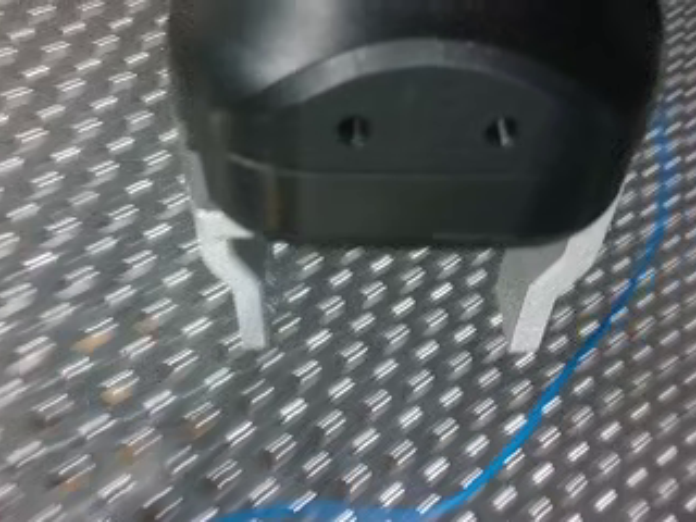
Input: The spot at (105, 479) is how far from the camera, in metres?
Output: about 0.199 metres
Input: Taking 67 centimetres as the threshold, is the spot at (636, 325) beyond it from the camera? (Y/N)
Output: N
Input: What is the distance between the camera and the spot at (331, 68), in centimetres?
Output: about 7.4 centimetres
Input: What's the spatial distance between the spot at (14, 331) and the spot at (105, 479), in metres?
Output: about 0.056 metres
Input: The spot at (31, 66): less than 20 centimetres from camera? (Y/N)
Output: N
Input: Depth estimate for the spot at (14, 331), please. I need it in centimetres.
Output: about 21.1 centimetres
